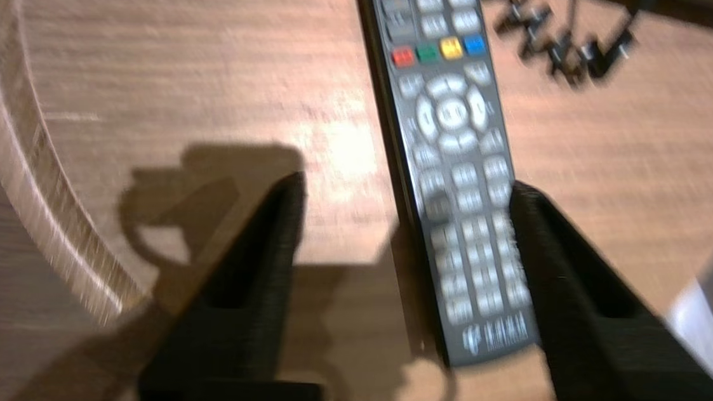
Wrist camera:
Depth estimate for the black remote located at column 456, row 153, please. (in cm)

Estimated at 17.5 cm.

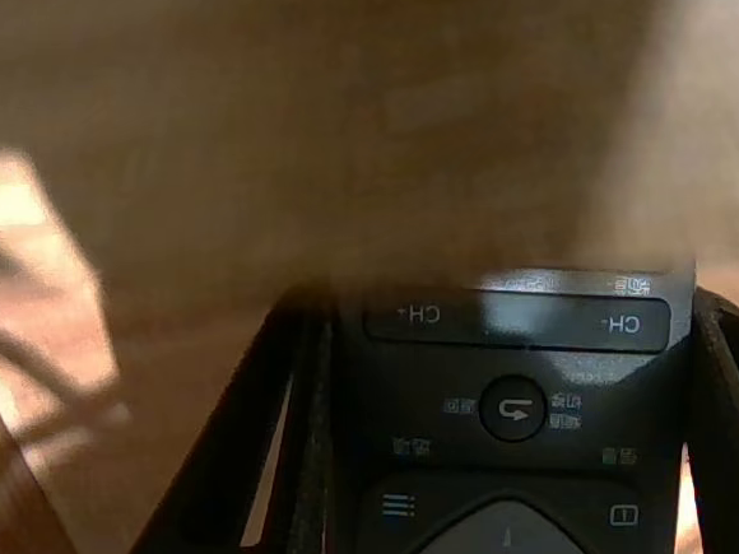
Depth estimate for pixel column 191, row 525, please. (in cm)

Estimated at 7.3 cm.

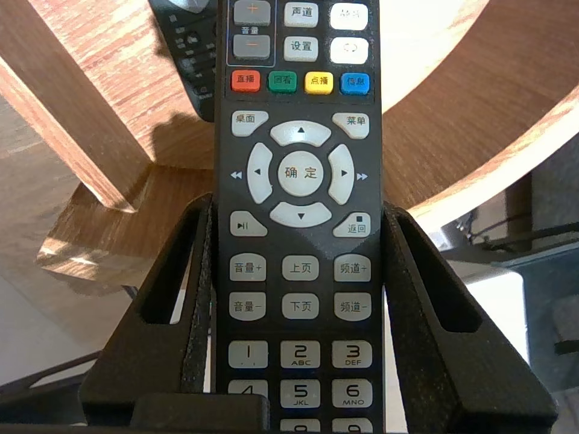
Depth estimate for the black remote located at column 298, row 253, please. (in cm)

Estimated at 9.5 cm.

